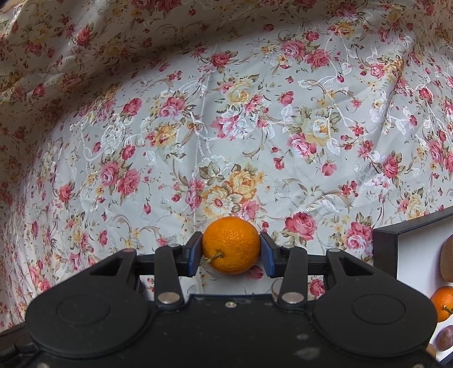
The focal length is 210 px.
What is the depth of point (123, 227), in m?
0.188
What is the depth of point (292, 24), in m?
0.188
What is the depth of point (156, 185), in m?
0.189
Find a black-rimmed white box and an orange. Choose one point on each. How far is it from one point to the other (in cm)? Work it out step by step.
Black-rimmed white box: at (385, 249), depth: about 12.9 cm
Orange: at (230, 244), depth: about 12.2 cm
Gap in the image plane: about 12.2 cm
Depth gap = 12.9 - 12.2 = 0.7 cm
Total distance = sqrt(gap in the image plane^2 + depth gap^2) = sqrt(12.2^2 + 0.7^2) = 12.2 cm
